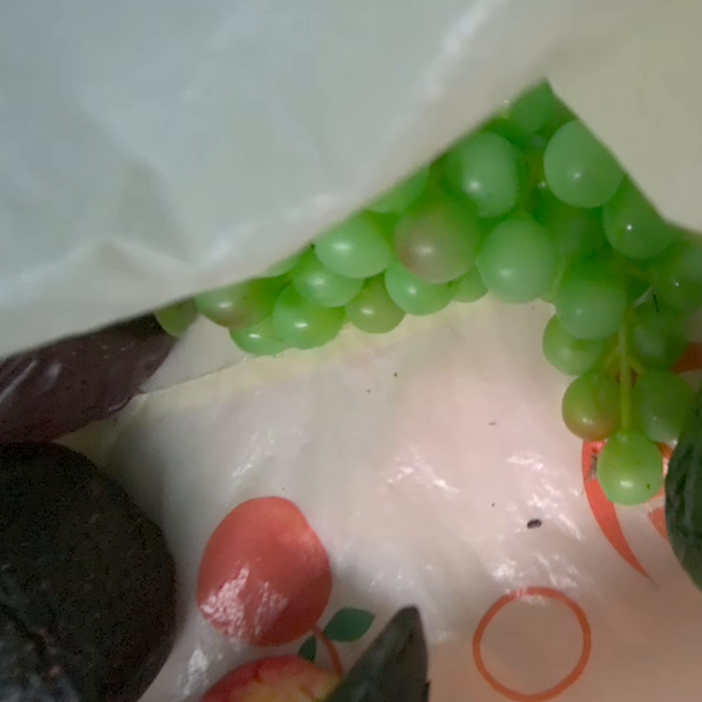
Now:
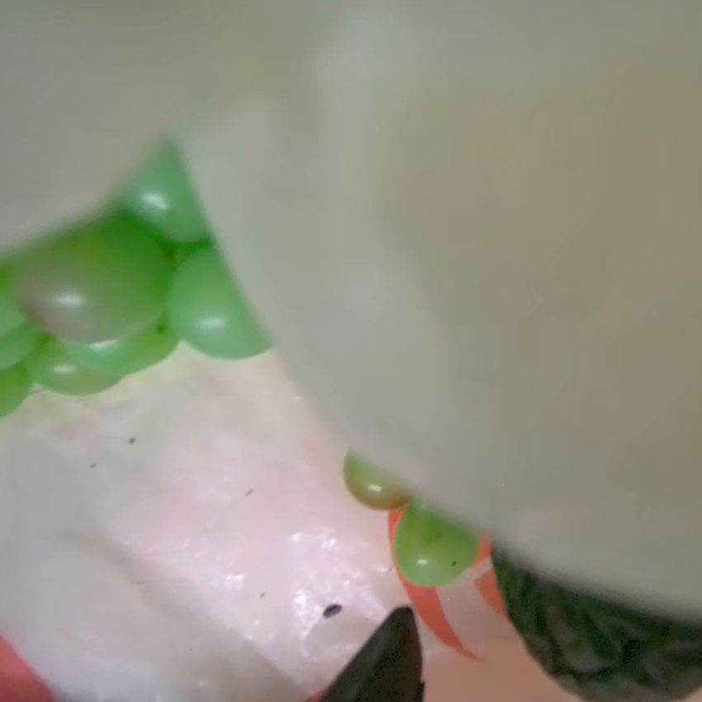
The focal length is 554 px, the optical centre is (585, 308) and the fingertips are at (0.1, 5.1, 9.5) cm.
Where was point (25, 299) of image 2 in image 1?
[402, 246]
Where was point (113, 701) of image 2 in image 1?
[369, 571]
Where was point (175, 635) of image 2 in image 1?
[411, 527]
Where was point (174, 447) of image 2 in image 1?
[424, 382]
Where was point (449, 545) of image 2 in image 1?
[646, 471]
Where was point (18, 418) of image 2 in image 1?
[327, 348]
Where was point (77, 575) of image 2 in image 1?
[350, 472]
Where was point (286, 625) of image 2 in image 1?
[495, 531]
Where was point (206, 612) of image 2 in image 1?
[433, 513]
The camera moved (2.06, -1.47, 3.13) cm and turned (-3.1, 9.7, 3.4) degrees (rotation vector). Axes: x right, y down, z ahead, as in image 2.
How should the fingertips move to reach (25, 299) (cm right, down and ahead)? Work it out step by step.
In image 1: (402, 246)
Lens distortion: small
Without the rotation = (402, 246) rotated by (3.1, -9.7, -3.4) degrees = (284, 224)
Disparity in x = 284 - 25 = 259 px
Pixels from centre = 284 - 585 = -301 px
Depth = (focal length * move right - pixels from centre * move ahead) / disparity = (554 * 2.06 - (-301) * 3.13) / 259 = (1141.24 - (-942.13)) / 259 = 2083.37 / 259 = 8.0 cm
Right of the camera = (x - centre x) * depth / focal length = (25 - 585) * 8.0 / 554 = -8.1 cm
Down from the camera = (y - centre y) * depth / focal length = (299 - 308) * 8.0 / 554 = -0.1 cm
Offset = (right, down, depth) - fingertips = (-8.1, -0.1, 8.0) - (0.1, 5.1, 9.5) = (-8.2, -5.2, -1.5) cm
If I closed now, would that point be between the fingertips? no
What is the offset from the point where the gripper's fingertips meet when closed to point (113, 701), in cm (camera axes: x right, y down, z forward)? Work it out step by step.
In image 1: (369, 571)
Lens distortion: small
Without the rotation = (369, 571) rotated by (3.1, -9.7, -3.4) degrees = (276, 571)
Disparity in x = 276 - 113 = 163 px
Pixels from centre = 276 - 585 = -309 px
Depth = (focal length * move right - pixels from centre * move ahead) / disparity = (554 * 2.06 - (-309) * 3.13) / 163 = (1141.24 - (-967.17)) / 163 = 2108.41 / 163 = 12.9 cm
Right of the camera: about -11.1 cm
Down from the camera: about 8.6 cm
Offset = (right, down, depth) - fingertips = (-11.1, 8.6, 12.9) - (0.1, 5.1, 9.5) = (-11.2, 3.5, 3.4) cm
If I closed now, would that point be between the fingertips? no
